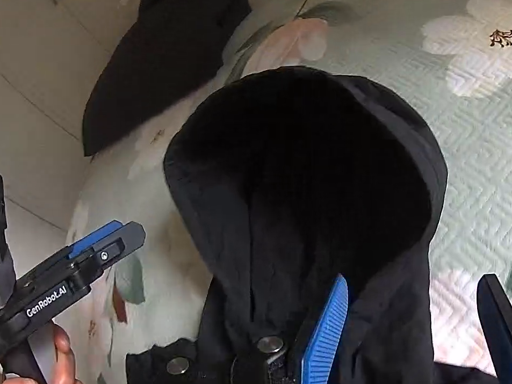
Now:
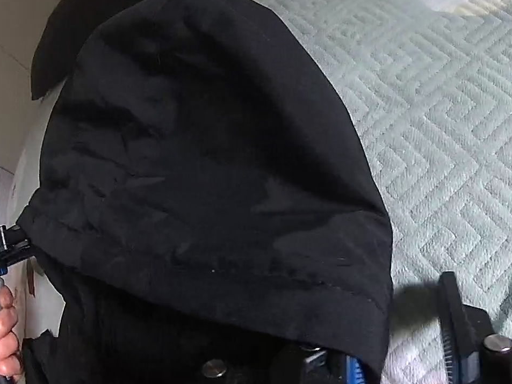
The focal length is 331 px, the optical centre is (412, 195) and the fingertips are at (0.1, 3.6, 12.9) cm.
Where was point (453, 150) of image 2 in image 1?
[481, 181]
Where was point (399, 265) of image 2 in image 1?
[461, 241]
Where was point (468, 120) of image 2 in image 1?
[487, 163]
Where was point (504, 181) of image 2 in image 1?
[509, 194]
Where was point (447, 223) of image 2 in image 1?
[483, 218]
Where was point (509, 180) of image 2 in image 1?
out of view
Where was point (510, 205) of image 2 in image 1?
out of view
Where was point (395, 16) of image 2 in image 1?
[436, 102]
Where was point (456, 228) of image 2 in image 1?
[488, 220]
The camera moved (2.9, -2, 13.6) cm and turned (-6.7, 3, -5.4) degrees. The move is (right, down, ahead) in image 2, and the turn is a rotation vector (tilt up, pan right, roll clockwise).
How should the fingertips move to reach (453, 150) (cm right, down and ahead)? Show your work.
In image 1: (481, 181)
Lens distortion: small
Corrected for the turn = (481, 181) rotated by (6.7, -3, 5.4) degrees = (467, 148)
Disparity in x = 467 - 453 = 14 px
Pixels from centre = 467 - 412 = 55 px
Depth = (focal length * move right - pixels from centre * move ahead) / disparity = (331 * 2.9 - 55 * 13.6) / 14 = (959.9 - 748) / 14 = 211.9 / 14 = 15.1 cm
Right of the camera = (x - centre x) * depth / focal length = (453 - 412) * 15.1 / 331 = 1.9 cm
Down from the camera = (y - centre y) * depth / focal length = (150 - 195) * 15.1 / 331 = -2.1 cm
Offset = (right, down, depth) - fingertips = (1.9, -2.1, 15.1) - (0.1, 3.6, 12.9) = (1.8, -5.7, 2.2) cm
Would closing now pinch that exact spot? no
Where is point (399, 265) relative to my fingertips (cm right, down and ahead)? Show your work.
In image 1: (461, 241)
Lens distortion: small
Corrected for the turn = (461, 241) rotated by (6.7, -3, 5.4) degrees = (440, 205)
Disparity in y = 205 - 265 = -60 px
Pixels from centre = 205 - 195 = 10 px
Depth = (focal length * move down - pixels from centre * move ahead) / disparity = (331 * (-2) - 10 * 13.6) / (-60) = (-662 - 136) / (-60) = -798 / (-60) = 13.3 cm
Right of the camera = (x - centre x) * depth / focal length = (399 - 412) * 13.3 / 331 = -0.5 cm
Down from the camera = (y - centre y) * depth / focal length = (265 - 195) * 13.3 / 331 = 2.8 cm
Offset = (right, down, depth) - fingertips = (-0.5, 2.8, 13.3) - (0.1, 3.6, 12.9) = (-0.6, -0.8, 0.4) cm
Would closing now pinch that exact spot? maybe
